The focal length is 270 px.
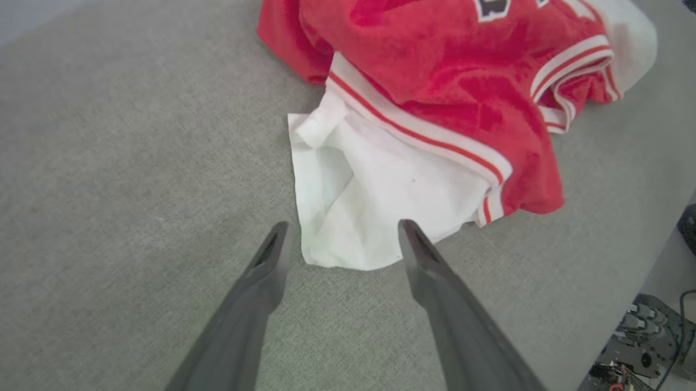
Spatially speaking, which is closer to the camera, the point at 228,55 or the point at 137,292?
the point at 137,292

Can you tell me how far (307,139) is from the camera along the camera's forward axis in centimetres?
16.3

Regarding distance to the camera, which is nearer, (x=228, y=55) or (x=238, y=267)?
(x=238, y=267)

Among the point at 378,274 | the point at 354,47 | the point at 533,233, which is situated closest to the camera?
the point at 354,47

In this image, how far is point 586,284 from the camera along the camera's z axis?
21.8 cm

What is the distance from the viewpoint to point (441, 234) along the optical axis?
0.16 metres

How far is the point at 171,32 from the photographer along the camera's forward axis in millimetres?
194

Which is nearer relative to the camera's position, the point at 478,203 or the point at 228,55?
the point at 478,203

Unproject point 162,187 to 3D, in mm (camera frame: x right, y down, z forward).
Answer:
(-116, -1, 167)

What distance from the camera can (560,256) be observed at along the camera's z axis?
21.6 centimetres

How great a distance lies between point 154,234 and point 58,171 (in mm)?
78

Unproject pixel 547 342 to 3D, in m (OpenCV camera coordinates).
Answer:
(0.153, 0.118, 0.198)

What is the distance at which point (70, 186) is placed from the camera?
0.16 meters

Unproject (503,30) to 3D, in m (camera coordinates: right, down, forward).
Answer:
(0.090, -0.092, 0.151)

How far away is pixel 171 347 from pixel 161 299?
2.7cm

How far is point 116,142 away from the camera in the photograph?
172 mm

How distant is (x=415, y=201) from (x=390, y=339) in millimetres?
90

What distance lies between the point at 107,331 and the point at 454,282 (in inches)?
7.17

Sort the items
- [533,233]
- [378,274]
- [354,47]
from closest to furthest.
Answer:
1. [354,47]
2. [378,274]
3. [533,233]

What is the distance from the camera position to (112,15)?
7.41 inches

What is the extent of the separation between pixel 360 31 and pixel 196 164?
0.13m

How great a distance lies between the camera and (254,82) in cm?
19.8

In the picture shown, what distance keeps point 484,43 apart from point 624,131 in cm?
25.0
